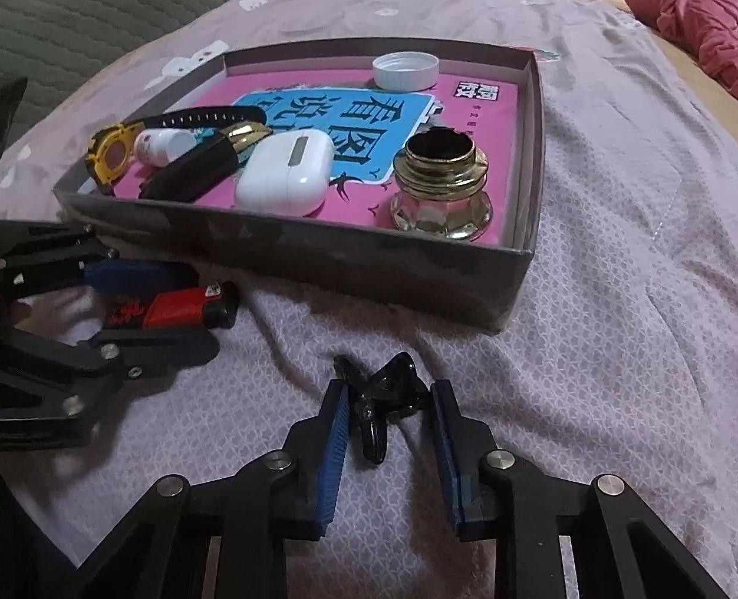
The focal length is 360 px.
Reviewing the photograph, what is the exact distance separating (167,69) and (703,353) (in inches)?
24.44

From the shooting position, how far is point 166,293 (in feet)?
0.507

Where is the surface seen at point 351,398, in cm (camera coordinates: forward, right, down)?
(11.6, -0.6, 3.2)

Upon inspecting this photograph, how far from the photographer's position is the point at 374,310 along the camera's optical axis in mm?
138

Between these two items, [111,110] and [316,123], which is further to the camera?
[111,110]

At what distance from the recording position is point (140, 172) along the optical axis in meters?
0.221

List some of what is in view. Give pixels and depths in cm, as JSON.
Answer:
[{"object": "black clip", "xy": [382, 400], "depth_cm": 11.3}, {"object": "soft blanket", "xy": [606, 335], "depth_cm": 11.6}, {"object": "box", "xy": [341, 252], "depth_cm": 12.4}]

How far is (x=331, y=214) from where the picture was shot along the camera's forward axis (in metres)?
0.162

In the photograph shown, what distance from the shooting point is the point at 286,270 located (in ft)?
0.477

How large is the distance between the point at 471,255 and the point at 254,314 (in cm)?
9.1

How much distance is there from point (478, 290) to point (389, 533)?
84 mm

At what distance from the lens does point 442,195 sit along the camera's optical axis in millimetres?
126

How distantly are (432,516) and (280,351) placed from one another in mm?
81

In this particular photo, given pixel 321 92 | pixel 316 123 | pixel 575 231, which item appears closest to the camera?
pixel 575 231

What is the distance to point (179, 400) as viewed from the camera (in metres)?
0.130

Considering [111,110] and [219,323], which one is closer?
[219,323]

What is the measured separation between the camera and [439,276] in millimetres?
116

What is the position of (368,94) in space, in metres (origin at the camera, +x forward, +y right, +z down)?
(0.237, -0.002, -0.150)
